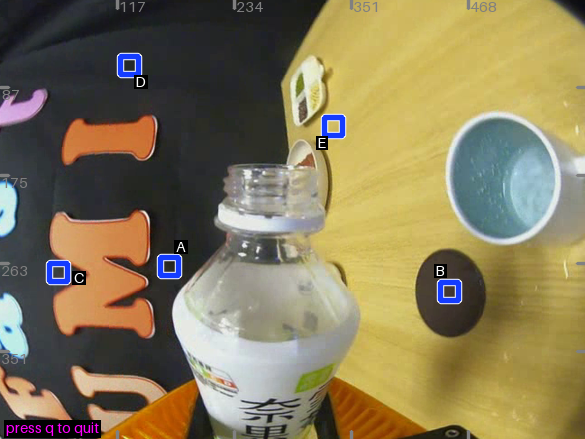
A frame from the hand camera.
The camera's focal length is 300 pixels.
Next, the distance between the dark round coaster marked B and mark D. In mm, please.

1052 mm.

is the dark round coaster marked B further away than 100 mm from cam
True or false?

True.

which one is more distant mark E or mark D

Mark D.

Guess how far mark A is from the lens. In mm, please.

651 mm.

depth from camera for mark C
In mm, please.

572 mm.

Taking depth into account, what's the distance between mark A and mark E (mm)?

514 mm.

